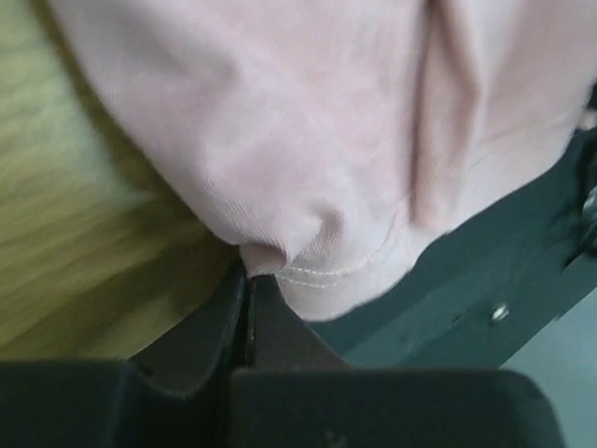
Q: How far away does the spot at (61, 379) sit from the point where this was shot?
Options: 12 mm | 8 mm | 32 mm | 20 mm
A: 32 mm
Q: How far away does the spot at (554, 208) sit from the point where this was shot?
Options: 304 mm | 1922 mm | 1040 mm | 562 mm
A: 304 mm
Q: How far away does the spot at (37, 239) sit from the point where this was shot?
Options: 129 mm | 78 mm
A: 129 mm
Q: How far away does the spot at (205, 53) sit from the point where this was shot?
Options: 131 mm | 619 mm | 284 mm | 60 mm
A: 131 mm
Q: How far away does the spot at (535, 333) sit from the point where this was shot?
Options: 659 mm | 174 mm | 338 mm
A: 338 mm
Q: How far away does the spot at (373, 404) sit from the point where this was shot?
Options: 103 mm | 32 mm | 185 mm | 58 mm
A: 32 mm
